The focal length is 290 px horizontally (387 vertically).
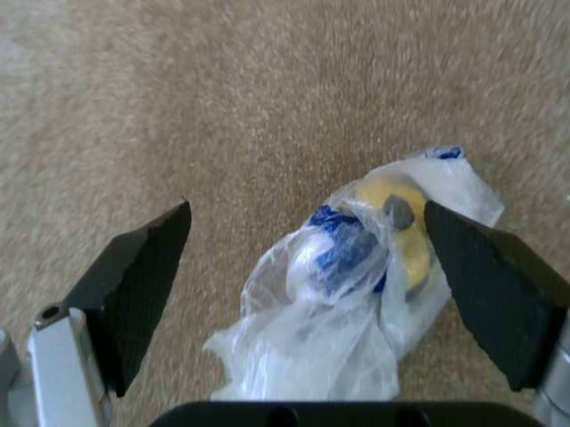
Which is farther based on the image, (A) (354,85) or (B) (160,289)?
(A) (354,85)

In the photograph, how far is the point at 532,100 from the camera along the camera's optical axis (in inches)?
5.84

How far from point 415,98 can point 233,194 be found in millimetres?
112

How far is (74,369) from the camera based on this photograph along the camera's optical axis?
0.059 meters

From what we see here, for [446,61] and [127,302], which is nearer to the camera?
[127,302]

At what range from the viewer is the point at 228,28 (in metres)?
0.180

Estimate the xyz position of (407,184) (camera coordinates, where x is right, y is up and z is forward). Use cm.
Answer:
(5.2, 0.9, 12.3)

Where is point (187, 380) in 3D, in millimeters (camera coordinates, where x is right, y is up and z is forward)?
(-61, -77, 176)

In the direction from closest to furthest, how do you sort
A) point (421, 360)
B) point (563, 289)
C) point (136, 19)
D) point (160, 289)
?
point (563, 289), point (160, 289), point (421, 360), point (136, 19)

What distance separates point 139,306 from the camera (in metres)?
0.085

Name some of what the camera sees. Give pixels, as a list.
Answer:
- crumpled clear plastic wrapper (356, 279)

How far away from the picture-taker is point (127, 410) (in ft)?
0.599

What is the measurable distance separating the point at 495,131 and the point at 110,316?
0.599 ft

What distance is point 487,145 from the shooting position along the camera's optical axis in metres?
0.151

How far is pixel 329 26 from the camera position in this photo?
16.9 centimetres

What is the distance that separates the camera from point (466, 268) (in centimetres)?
9.7

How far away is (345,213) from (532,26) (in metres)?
0.131

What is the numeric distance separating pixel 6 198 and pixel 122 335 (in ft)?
0.680
